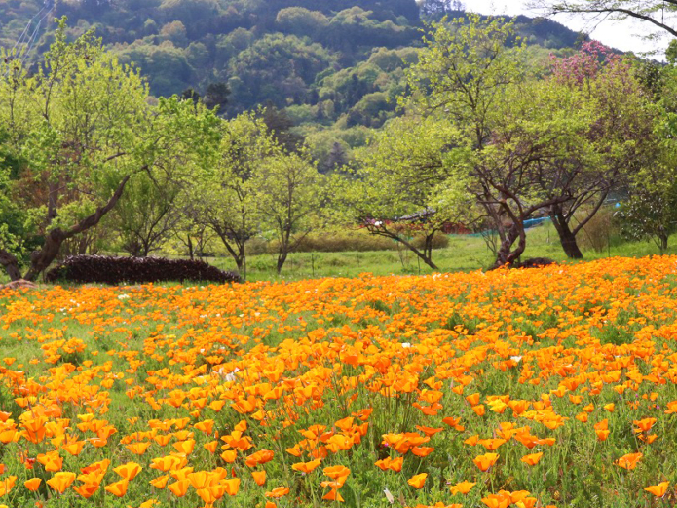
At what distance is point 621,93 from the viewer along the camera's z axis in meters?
25.4

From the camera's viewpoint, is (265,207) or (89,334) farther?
(265,207)

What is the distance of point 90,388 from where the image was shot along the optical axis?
3890 millimetres

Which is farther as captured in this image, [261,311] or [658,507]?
[261,311]

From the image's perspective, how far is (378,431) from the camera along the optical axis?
364 cm

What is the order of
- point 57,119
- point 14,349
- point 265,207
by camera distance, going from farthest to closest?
point 265,207
point 57,119
point 14,349

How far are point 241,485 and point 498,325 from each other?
3.75 meters

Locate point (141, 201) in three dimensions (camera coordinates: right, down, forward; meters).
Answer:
(-8.10, -2.17, 25.16)

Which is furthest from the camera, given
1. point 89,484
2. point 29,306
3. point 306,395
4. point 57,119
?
point 57,119

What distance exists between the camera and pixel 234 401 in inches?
150

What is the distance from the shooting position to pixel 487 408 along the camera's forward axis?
4.05 metres

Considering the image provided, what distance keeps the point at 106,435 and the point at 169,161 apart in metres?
18.6

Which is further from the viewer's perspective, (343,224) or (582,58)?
(582,58)

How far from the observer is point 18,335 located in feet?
27.2

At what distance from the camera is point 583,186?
21.7 m

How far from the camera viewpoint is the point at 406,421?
3.66 metres

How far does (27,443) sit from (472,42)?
20423 millimetres

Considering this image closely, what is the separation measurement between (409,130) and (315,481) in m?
25.2

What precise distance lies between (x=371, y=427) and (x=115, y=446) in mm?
1947

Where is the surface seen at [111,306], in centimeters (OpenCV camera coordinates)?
(-368, 86, 991)

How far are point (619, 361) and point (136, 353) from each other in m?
4.83

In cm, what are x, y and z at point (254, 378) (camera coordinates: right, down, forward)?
(-53, 80, 382)

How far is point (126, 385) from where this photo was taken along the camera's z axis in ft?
20.2
